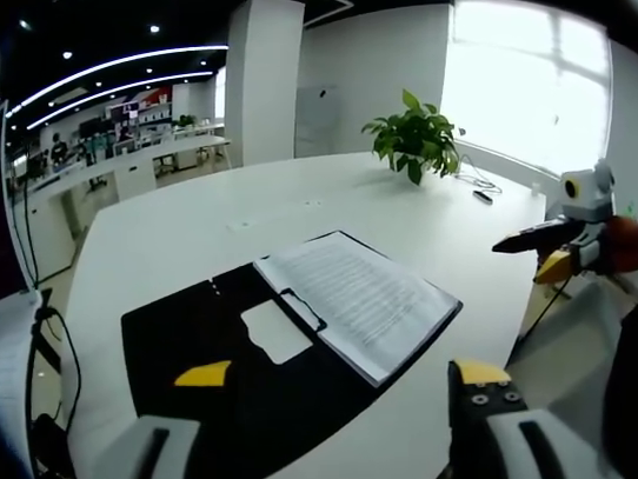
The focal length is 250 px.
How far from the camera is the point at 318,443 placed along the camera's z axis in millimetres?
188

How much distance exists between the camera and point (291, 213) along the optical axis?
2.149 feet

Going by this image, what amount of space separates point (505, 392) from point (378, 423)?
20.8 cm

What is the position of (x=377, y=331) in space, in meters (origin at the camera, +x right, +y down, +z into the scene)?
(0.077, 0.123, 0.310)

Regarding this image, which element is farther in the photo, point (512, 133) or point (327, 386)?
point (512, 133)

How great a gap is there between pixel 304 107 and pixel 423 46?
194.9cm

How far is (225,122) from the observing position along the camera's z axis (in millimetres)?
2807

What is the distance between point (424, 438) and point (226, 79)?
11.479 feet

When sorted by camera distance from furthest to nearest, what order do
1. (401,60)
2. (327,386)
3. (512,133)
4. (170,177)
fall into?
(170,177) > (401,60) > (512,133) > (327,386)

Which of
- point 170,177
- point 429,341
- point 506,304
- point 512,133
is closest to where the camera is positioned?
point 429,341

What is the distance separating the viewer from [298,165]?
1147 mm

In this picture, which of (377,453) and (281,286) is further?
(281,286)

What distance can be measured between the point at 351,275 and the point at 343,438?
265mm

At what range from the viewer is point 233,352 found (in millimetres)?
284

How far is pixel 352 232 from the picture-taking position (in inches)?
22.43

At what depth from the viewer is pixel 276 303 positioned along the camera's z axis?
36.8 cm

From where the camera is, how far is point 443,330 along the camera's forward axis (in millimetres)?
317

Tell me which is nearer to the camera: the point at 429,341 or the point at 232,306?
the point at 429,341

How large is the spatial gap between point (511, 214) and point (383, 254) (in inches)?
27.66

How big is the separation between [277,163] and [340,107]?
235.6 centimetres

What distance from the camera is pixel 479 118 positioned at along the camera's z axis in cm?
185.9

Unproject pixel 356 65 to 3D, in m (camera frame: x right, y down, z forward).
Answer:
(0.417, -2.258, 2.609)

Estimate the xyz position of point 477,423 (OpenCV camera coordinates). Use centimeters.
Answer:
(4.4, 5.3, 4.5)
